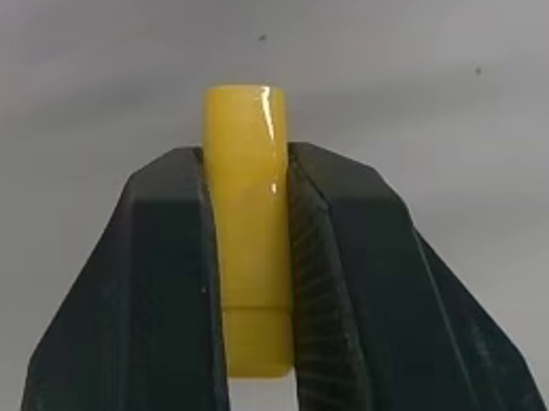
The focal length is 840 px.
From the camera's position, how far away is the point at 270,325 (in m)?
0.091

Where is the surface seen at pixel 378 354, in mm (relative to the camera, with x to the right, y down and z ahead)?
(8, 11, 67)

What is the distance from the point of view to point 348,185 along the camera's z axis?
0.085 metres

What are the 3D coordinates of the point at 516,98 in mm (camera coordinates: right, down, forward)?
(62, -28, 224)

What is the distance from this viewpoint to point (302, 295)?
0.086m

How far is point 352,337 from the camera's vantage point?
0.225ft

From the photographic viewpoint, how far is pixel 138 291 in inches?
2.76

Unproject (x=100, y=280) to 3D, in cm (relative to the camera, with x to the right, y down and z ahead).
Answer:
(-1.5, 0.7, 7.4)

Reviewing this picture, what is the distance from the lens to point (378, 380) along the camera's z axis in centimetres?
6.6

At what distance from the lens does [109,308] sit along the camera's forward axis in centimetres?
7.0

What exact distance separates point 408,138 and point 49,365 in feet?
0.564

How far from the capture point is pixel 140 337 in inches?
2.62

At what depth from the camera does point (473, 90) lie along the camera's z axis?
0.749ft
